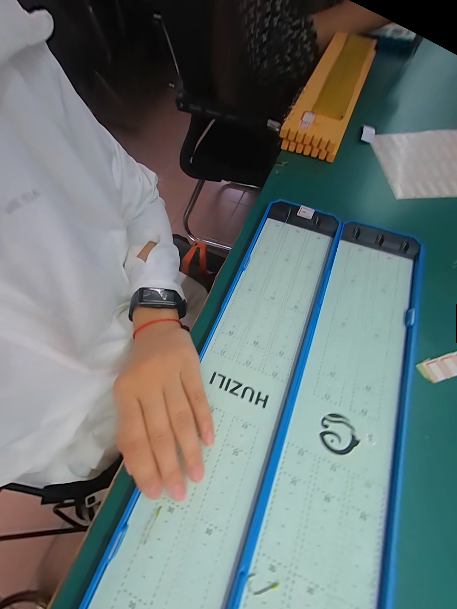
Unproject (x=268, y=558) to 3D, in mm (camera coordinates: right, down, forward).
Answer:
(27, 174, 146)

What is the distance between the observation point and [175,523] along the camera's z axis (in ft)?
0.51

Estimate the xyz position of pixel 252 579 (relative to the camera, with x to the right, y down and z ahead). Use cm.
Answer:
(1.6, 18.4, 14.3)

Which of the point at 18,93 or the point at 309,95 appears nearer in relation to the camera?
the point at 18,93

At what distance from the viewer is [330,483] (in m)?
0.16

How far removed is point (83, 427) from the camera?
9.48 inches

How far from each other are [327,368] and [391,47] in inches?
23.57

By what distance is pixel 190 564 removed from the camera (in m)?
0.15

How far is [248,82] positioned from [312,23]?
0.460 ft

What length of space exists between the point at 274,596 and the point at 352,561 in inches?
2.22

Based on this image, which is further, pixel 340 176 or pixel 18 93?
pixel 340 176

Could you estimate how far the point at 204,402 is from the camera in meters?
0.17

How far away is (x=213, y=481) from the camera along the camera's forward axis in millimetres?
163

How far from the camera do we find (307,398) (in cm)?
18.3

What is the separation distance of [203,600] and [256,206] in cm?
34.3

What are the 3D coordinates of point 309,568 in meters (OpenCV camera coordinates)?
(0.055, 0.178, 0.144)

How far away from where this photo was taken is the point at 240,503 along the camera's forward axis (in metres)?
0.16

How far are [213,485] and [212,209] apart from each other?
1.59 m

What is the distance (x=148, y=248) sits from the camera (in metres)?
0.27

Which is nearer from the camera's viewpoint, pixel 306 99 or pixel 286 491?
pixel 286 491

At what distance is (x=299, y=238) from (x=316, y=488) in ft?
0.77
